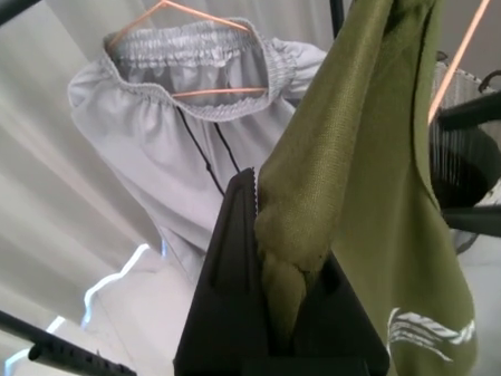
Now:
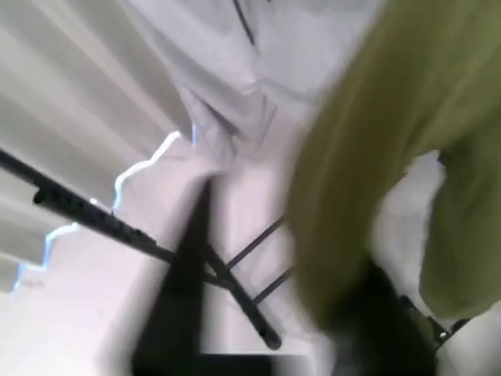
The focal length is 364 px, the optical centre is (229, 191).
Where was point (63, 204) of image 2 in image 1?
[56, 355]
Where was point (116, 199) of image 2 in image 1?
[85, 314]
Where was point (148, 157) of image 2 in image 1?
[119, 270]
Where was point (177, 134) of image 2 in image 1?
[147, 246]
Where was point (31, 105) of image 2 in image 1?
[8, 232]
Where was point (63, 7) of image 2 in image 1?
[47, 146]
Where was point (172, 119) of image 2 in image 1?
[143, 233]
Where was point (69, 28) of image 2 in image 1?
[51, 163]
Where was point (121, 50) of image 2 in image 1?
[97, 178]
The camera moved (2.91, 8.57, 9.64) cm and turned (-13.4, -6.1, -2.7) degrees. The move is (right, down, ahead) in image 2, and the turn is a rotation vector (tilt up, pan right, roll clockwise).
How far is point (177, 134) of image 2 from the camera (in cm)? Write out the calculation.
In image 1: (147, 246)
Lens distortion: small
Corrected for the turn = (147, 246) rotated by (13.4, 6.1, 2.7) degrees = (187, 157)
Disparity in y = 157 − 134 = 23 px
Pixels from centre = 157 − 191 = -34 px
Depth = (focal length × move down − pixels from centre × move ahead) ÷ disparity = (364 × 8.57 − (-34) × 9.64) ÷ 23 = (3119.48 − (-327.76)) ÷ 23 = 3447.24 ÷ 23 = 149.9 cm
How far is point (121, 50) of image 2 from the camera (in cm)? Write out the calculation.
In image 1: (97, 178)
Lens distortion: small
Corrected for the turn = (97, 178) rotated by (13.4, 6.1, 2.7) degrees = (138, 87)
Disparity in y = 87 − 50 = 37 px
Pixels from centre = 87 − 191 = -104 px
Depth = (focal length × move down − pixels from centre × move ahead) ÷ disparity = (364 × 8.57 − (-104) × 9.64) ÷ 37 = (3119.48 − (-1002.56)) ÷ 37 = 4122.04 ÷ 37 = 111.4 cm
